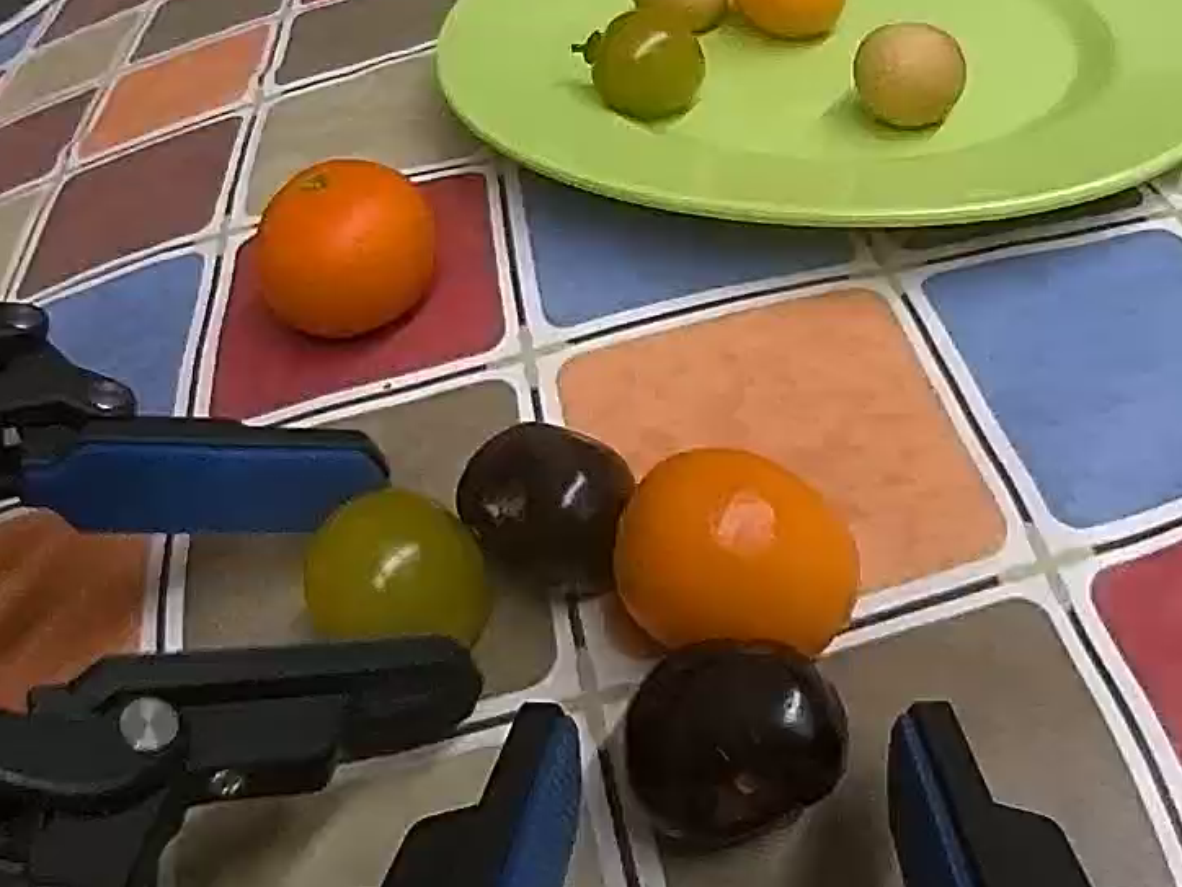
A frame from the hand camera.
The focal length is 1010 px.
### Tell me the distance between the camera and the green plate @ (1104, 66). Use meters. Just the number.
0.247

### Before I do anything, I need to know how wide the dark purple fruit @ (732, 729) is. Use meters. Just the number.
0.028

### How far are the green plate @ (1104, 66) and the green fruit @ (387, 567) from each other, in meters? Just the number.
0.222

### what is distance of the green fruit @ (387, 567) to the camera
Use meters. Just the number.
0.140

